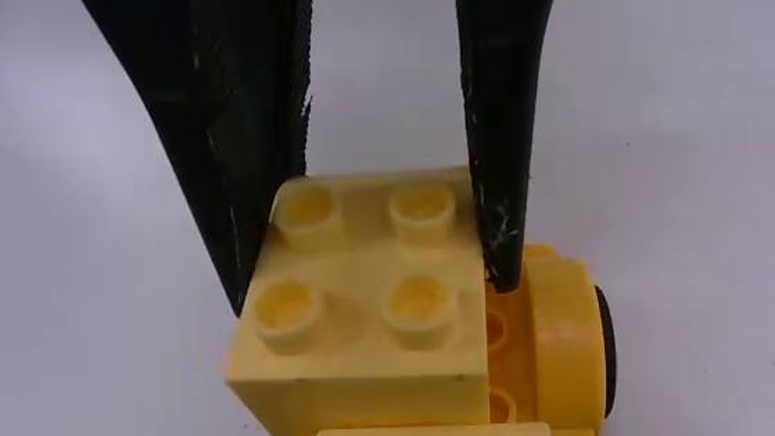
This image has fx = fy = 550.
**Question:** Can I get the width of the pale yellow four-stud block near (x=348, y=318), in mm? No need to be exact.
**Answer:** approximately 32 millimeters

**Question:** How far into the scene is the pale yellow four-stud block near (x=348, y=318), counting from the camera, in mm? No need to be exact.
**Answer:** approximately 71 millimeters

